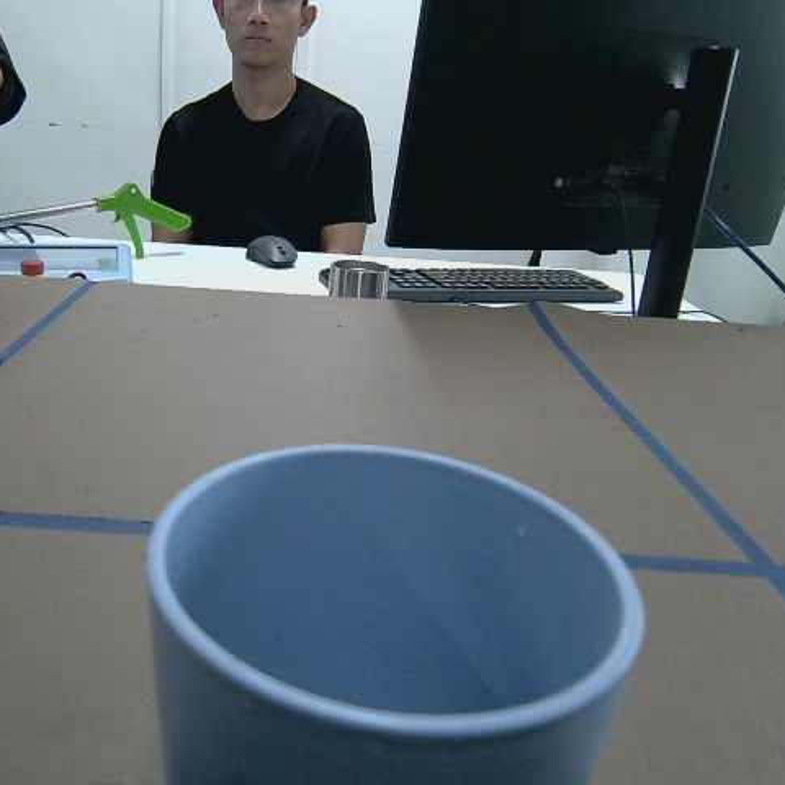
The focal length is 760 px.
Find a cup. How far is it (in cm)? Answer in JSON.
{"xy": [391, 638], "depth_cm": 16.8}
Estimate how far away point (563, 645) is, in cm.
13.6
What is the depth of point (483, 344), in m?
0.589
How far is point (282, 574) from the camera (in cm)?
16.1
